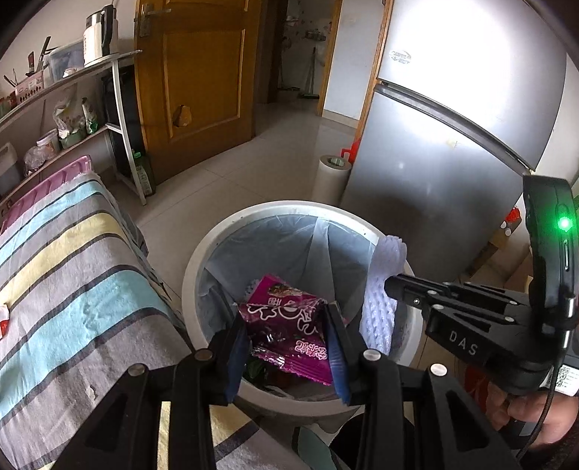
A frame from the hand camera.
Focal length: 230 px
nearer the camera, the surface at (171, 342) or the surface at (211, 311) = The surface at (171, 342)
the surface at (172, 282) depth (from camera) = 69.7cm
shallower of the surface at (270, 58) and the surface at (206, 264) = The surface at (206, 264)
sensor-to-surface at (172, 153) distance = 104.9cm
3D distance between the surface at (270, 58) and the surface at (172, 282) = 261.1cm
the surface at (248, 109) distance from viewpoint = 133.9cm
